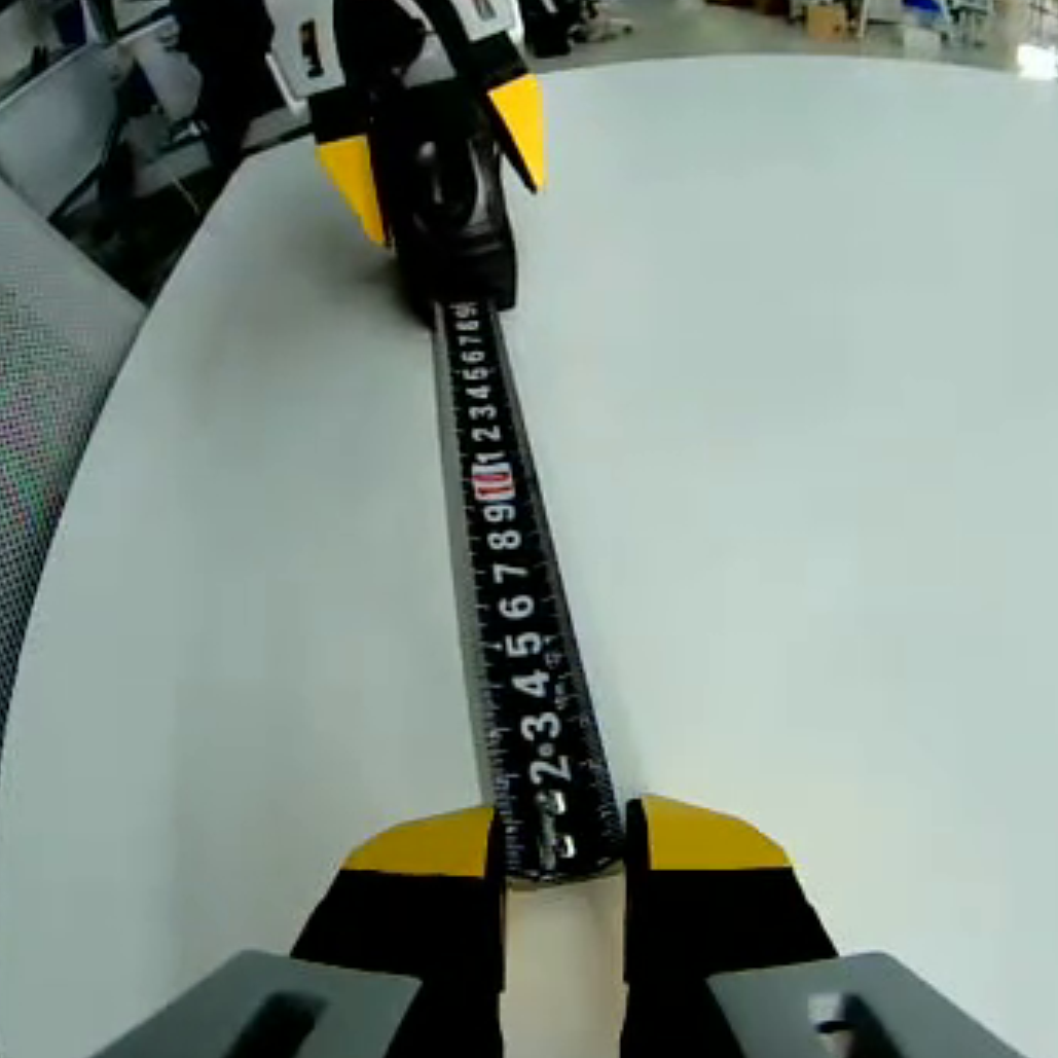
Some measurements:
[request] Quick one: is the tape measure located at (556, 806) under 1.2 centimeters wide?
[reply] no
